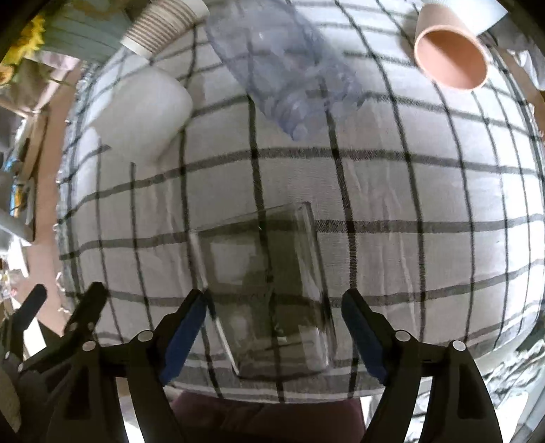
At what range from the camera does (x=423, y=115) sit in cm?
13.4

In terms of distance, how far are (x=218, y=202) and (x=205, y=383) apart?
0.547ft

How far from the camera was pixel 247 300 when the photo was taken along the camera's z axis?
0.450 ft

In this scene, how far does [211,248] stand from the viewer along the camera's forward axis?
14.0 cm

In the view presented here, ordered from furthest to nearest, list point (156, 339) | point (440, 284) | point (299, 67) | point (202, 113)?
point (202, 113) > point (440, 284) > point (299, 67) > point (156, 339)

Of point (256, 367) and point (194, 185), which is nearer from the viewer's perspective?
point (256, 367)

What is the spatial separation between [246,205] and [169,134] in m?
0.082

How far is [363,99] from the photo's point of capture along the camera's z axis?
0.468ft

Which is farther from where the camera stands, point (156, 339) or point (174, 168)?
point (174, 168)

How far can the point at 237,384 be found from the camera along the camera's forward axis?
5.91 inches

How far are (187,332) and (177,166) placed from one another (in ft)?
0.439

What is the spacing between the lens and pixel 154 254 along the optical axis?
165mm

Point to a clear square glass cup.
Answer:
(266, 292)

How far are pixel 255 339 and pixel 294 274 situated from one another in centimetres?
5.4

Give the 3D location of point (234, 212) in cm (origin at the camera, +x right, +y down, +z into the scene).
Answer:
(-2.7, -0.7, 15.5)

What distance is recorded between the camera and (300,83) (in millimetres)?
94

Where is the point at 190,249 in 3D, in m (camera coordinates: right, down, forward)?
(-0.064, 0.021, 0.159)

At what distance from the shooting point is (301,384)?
14.2 centimetres
